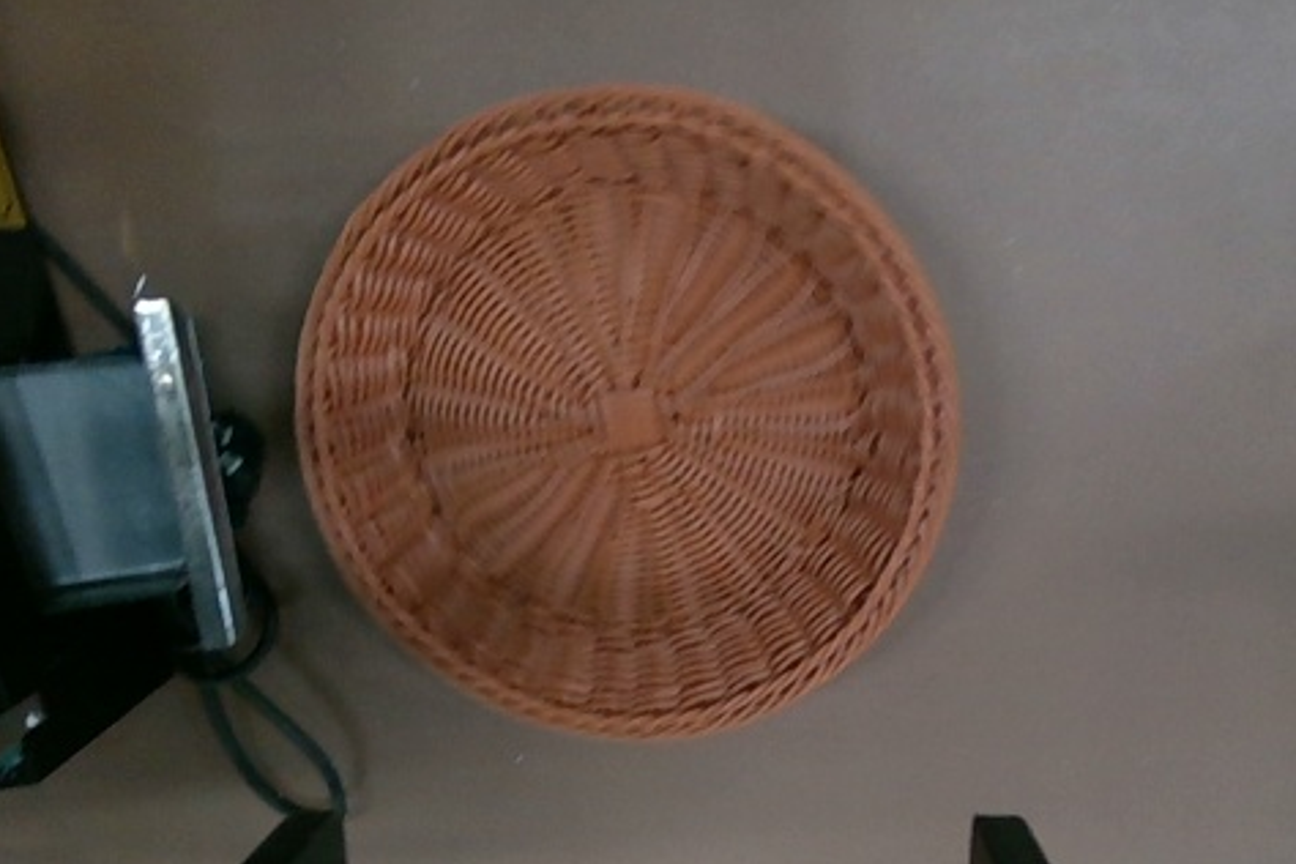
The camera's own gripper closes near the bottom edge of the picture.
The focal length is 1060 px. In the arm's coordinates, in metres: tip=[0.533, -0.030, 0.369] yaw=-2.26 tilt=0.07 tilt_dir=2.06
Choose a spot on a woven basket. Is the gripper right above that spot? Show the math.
Woven basket: pixel (624, 408)
Going straight down, the gripper lands at: (734, 432)
Offset right in the image ≈ -0.054 m
Offset up in the image ≈ 0.012 m
Image right, in the arm's axes = (cos(yaw), sin(yaw)) = (cos(-2.26), sin(-2.26)) = (-0.636, -0.772)
Image up, in the arm's axes = (-sin(yaw), cos(yaw)) = (0.772, -0.636)
Move = offset right * image right + offset up * image up = -0.054 * (-0.636, -0.772) + 0.012 * (0.772, -0.636) = (0.044, 0.034) m
Goal = tip + move = (0.533, -0.030) + (0.044, 0.034) = (0.577, 0.004) m
Distance to move = sqrt(0.044^2 + 0.034^2) = 0.056 m
Lined up (within 0.02 m)? 0.056 >= 0.02, so no
